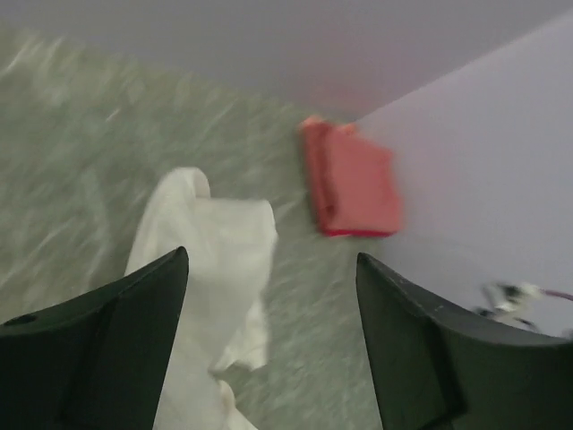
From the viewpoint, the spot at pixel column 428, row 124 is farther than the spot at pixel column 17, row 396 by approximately 734 millimeters.
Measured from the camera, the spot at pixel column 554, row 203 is 649 millimeters away.
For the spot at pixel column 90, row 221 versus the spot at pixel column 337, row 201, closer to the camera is the spot at pixel column 90, row 221.
